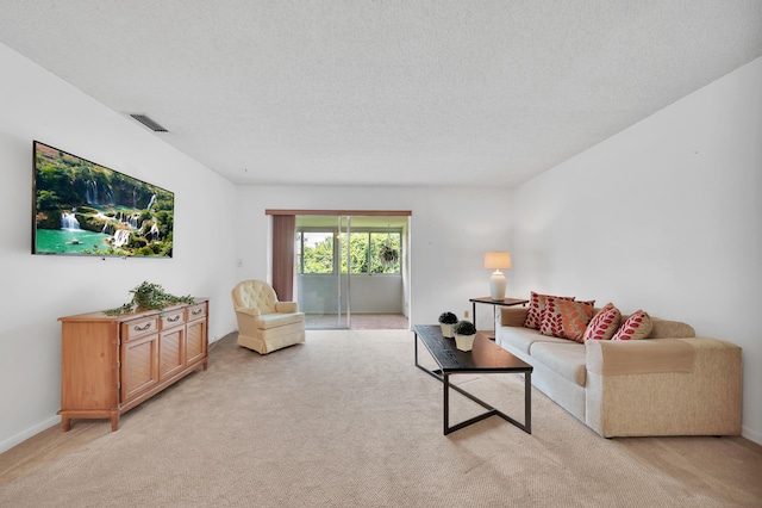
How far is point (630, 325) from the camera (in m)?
2.524
